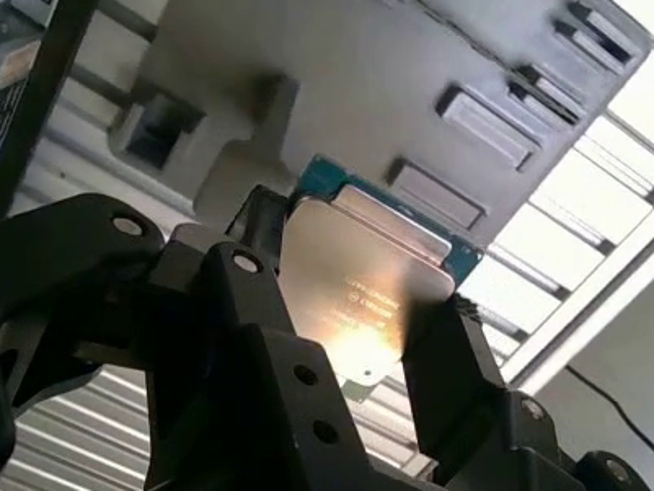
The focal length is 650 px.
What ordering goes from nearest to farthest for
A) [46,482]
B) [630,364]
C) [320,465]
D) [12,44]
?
[320,465], [12,44], [46,482], [630,364]

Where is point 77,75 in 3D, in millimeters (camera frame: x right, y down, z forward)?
(-133, -90, 352)

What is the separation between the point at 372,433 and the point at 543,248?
0.597 ft

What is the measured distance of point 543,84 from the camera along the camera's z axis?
0.32m

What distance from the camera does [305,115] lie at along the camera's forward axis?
13.88 inches

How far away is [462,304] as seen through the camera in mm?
140

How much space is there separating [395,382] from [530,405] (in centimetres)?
33.4

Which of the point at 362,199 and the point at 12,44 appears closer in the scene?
the point at 362,199

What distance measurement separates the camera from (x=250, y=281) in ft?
0.34

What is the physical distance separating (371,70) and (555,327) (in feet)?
0.68

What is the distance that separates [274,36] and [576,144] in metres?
0.18

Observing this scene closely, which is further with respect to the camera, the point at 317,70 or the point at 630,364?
the point at 630,364

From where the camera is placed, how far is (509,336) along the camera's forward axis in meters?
0.43

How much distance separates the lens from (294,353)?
88mm

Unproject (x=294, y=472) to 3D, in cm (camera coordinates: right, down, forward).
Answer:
(-0.4, 2.5, 6.8)

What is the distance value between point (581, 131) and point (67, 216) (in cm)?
31.5

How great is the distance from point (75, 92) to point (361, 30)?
0.16 metres

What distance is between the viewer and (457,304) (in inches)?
5.49

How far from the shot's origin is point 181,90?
1.145ft

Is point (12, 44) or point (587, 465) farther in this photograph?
point (12, 44)

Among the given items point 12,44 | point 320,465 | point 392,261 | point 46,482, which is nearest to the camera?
point 320,465

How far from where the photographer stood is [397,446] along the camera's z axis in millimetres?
471

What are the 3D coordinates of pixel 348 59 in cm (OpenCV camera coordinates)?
(1.1, -9.5, 34.0)
